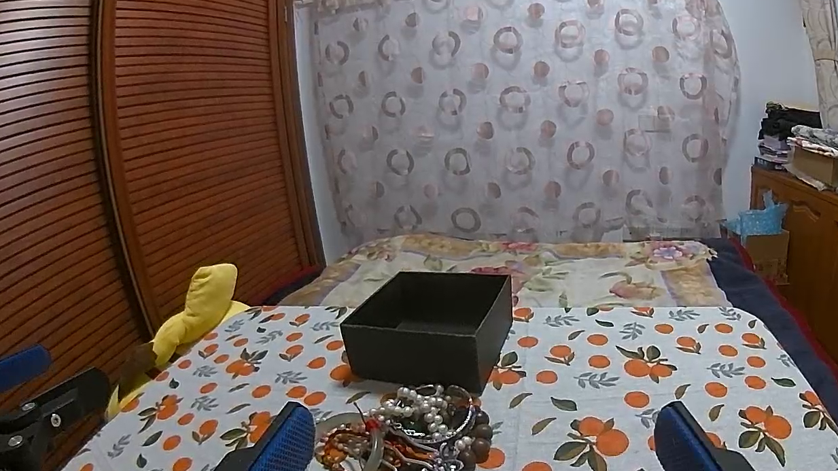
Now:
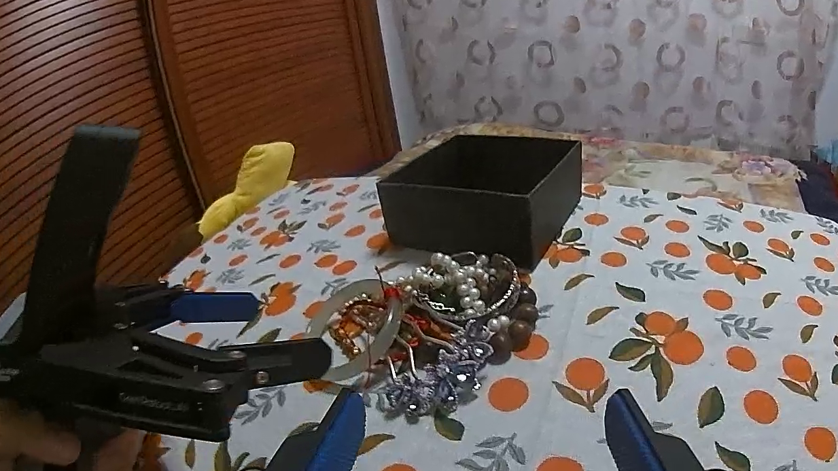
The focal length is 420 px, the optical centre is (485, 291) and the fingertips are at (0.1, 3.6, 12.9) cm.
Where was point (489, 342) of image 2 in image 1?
[459, 459]
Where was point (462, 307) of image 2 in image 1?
[430, 431]
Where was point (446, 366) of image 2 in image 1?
out of view
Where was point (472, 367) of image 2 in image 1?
out of view
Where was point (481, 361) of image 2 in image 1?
out of view
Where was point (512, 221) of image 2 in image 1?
[462, 355]
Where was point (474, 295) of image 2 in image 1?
[438, 420]
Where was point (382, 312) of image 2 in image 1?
[362, 439]
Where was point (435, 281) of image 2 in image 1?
[405, 411]
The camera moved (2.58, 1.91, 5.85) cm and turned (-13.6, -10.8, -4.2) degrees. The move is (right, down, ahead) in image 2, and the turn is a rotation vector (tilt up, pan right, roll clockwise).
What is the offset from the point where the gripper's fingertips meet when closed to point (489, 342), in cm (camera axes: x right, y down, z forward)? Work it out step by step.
Same point in image 1: (459, 459)
Lens distortion: too large to triangulate
Depth ≈ 22.4 cm
Right of the camera = (x - centre x) * depth / focal length = (489 - 485) * 22.4 / 420 = 0.2 cm
Down from the camera = (y - centre y) * depth / focal length = (342 - 291) * 22.4 / 420 = 2.7 cm
From the fingertips = (right, down, depth) - fingertips = (0.2, 2.7, 22.4) - (0.1, 3.6, 12.9) = (0.1, -0.9, 9.5) cm
Between the fingers? no
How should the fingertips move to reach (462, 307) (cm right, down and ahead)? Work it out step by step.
Same point in image 1: (430, 431)
Lens distortion: too large to triangulate
Depth ≈ 25.6 cm
Right of the camera = (x - centre x) * depth / focal length = (462 - 485) * 25.6 / 420 = -1.4 cm
Down from the camera = (y - centre y) * depth / focal length = (307 - 291) * 25.6 / 420 = 1.0 cm
From the fingertips = (right, down, depth) - fingertips = (-1.4, 1.0, 25.6) - (0.1, 3.6, 12.9) = (-1.5, -2.6, 12.7) cm
Between the fingers? no
